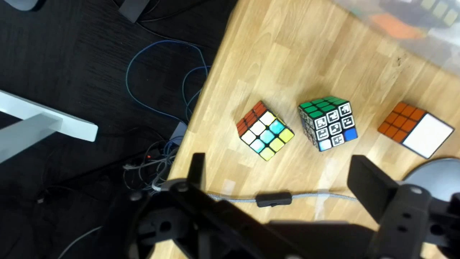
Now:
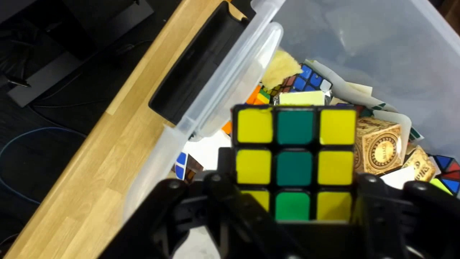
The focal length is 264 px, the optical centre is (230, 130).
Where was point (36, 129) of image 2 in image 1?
[148, 45]
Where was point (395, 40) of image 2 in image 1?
out of view
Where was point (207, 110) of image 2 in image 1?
out of view
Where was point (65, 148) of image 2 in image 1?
[177, 60]
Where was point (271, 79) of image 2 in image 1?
out of view
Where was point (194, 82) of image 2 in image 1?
out of view
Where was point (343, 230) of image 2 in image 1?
on the gripper
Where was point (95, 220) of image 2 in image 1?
[266, 81]
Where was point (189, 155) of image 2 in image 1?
out of view
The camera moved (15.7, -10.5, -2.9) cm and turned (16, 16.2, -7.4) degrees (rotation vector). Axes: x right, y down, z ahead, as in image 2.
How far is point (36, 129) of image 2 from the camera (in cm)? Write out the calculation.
Same point in image 1: (148, 45)
Lens distortion: small
Without the rotation = (148, 45) rotated by (-16, -16.2, 7.4) degrees = (72, 100)
Disparity in x = 72 − 36 = 36 px
Pixels from centre = 72 − 230 = -158 px
Depth = (focal length × move right − pixels from centre × move ahead) / disparity = (264 × 15.7 − (-158) × (-2.9)) / 36 = (4144.8 − 458.2) / 36 = 3686.6 / 36 = 102.4 cm
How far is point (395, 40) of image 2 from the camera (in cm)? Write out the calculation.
Same point in image 1: out of view, so can't triangulate
Depth ≈ 26.6 cm
